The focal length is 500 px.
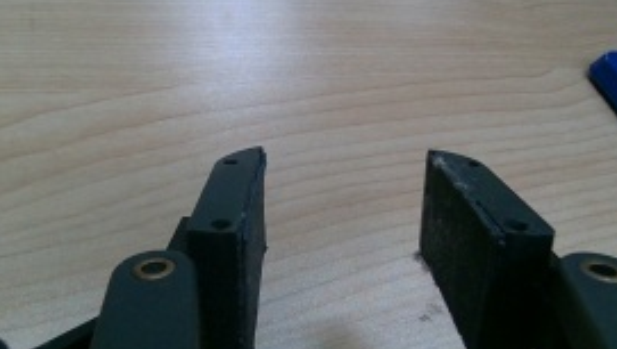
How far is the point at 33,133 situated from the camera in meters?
0.14

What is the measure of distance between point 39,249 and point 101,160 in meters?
0.03

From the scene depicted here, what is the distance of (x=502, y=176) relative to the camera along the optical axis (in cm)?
16.9

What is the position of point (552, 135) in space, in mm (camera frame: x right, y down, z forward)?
(93, -15, 191)

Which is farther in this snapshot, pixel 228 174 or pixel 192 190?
pixel 192 190

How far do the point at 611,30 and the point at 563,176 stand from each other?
0.435 ft

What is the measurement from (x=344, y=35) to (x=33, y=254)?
14.2 cm

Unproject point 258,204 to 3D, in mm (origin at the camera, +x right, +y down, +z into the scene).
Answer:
(-10, 6, 95)

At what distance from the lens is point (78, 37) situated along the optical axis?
16.7 centimetres

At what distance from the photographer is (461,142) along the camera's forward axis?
0.18 m

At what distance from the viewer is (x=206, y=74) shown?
16.9 centimetres

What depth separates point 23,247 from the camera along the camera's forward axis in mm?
115

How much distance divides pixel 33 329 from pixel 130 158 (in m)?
0.05

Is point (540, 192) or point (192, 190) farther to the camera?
point (540, 192)

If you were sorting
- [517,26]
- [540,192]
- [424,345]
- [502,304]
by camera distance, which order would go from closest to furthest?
[502,304]
[424,345]
[540,192]
[517,26]

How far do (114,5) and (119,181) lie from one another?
8.4cm

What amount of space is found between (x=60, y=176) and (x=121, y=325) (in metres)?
0.09

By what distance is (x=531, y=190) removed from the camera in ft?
0.55

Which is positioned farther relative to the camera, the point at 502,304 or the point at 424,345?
the point at 424,345

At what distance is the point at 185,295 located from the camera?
0.07 metres

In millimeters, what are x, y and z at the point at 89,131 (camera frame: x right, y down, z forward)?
(-64, -13, 142)

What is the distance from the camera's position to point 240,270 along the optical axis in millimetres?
75

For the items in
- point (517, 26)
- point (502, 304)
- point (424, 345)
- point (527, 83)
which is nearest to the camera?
point (502, 304)
